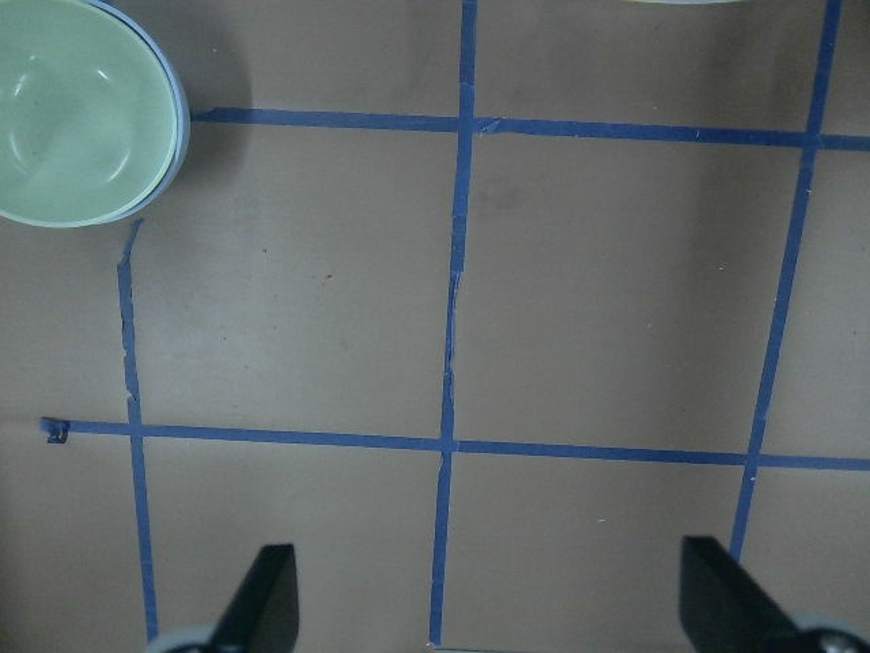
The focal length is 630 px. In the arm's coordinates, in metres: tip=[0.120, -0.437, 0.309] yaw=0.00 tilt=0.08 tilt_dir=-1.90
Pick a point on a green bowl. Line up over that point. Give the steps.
Green bowl: pixel (75, 110)
Where the gripper would land: (465, 325)
Offset right in the image ~ -0.263 m
Offset up in the image ~ 0.158 m
Image right, in the arm's axes = (cos(yaw), sin(yaw)) = (cos(0.00), sin(0.00)) = (1.000, 0.000)
Image up, in the arm's axes = (-sin(yaw), cos(yaw)) = (0.000, 1.000)
Move = offset right * image right + offset up * image up = -0.263 * (1.000, 0.000) + 0.158 * (0.000, 1.000) = (-0.263, 0.158) m
Target = tip + move = (0.120, -0.437) + (-0.263, 0.158) = (-0.143, -0.279) m
Distance to move = sqrt((-0.263)**2 + 0.158**2) = 0.307 m
Lined up to begin with (within 0.02 m)? 0.307 >= 0.02, so no
